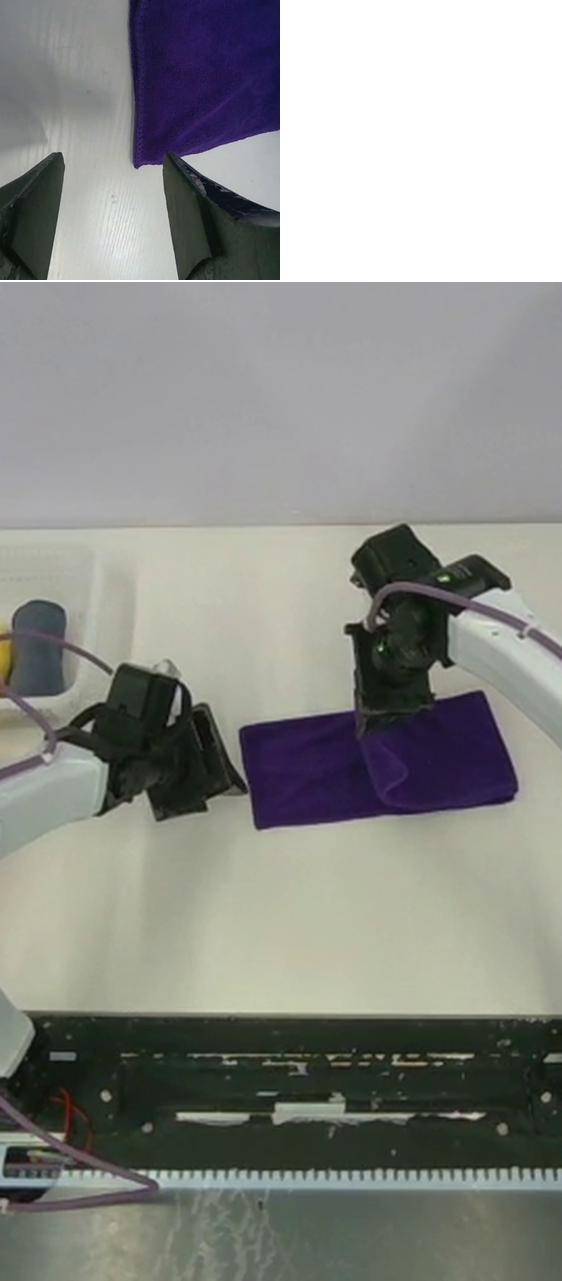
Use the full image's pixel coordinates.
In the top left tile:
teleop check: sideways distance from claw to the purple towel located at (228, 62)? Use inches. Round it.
3 inches right

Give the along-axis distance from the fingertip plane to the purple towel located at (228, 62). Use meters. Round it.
0.08 meters

